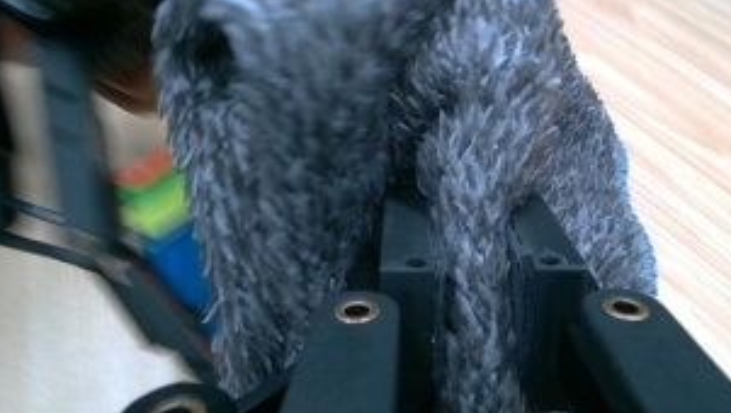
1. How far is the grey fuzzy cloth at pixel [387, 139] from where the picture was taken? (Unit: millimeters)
Roughly 88 millimeters from the viewpoint.
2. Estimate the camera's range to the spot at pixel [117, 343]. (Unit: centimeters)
20.9 centimeters or so.
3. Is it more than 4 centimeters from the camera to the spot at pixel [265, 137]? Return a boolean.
true
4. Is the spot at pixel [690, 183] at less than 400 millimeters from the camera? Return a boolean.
true
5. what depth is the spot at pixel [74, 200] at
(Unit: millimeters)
Its depth is about 118 millimeters.
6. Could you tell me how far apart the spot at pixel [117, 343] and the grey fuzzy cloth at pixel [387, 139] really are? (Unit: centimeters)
That's roughly 16.6 centimeters.
